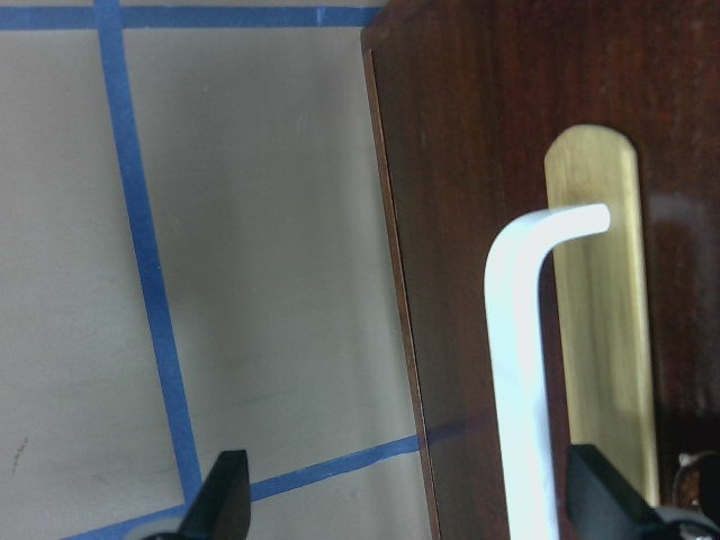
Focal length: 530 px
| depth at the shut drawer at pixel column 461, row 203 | 8.6 inches |
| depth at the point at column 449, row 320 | 9.7 inches |
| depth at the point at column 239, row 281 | 10.7 inches |
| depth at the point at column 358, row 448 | 12.1 inches |
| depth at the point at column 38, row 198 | 9.3 inches |
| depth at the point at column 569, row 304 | 6.5 inches |
